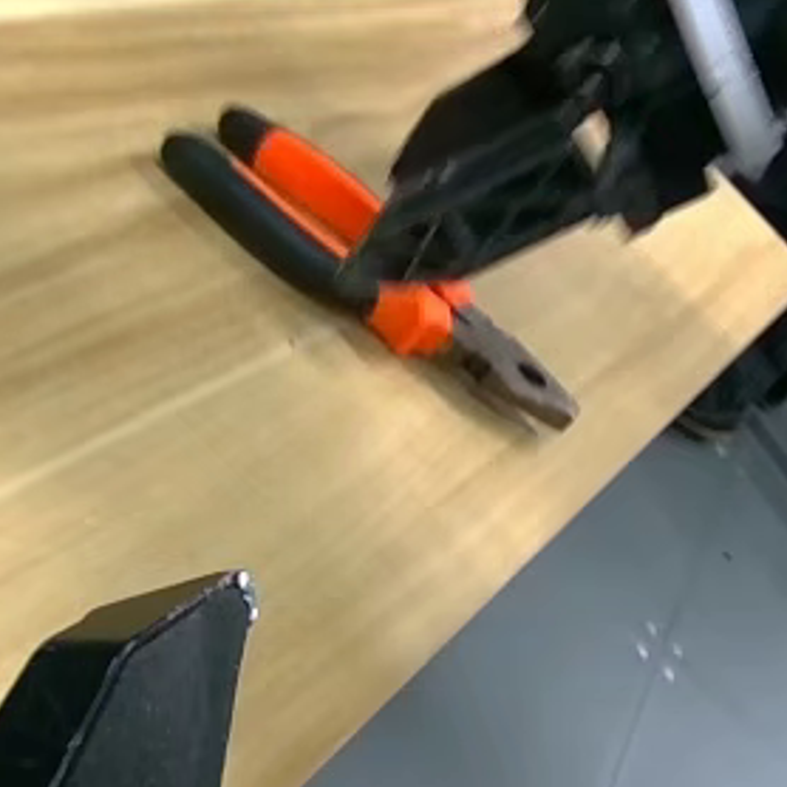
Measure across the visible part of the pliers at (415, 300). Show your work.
True size ≈ 14.5 cm
Opposite edges: (194, 134), (572, 418)
Size in pixels = √((572 - 194)² + (418 - 134)²) = 473 px
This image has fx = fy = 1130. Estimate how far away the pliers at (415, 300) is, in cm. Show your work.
Distance = focal length × true size / size in pixels = 1130 × 14.5 / 473 = 34.6 cm
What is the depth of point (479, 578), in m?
0.324
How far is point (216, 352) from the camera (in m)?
0.309
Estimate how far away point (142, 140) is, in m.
0.341
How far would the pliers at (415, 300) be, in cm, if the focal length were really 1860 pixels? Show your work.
Distance = focal length × true size / size in pixels = 1860 × 14.5 / 473 = 57.0 cm
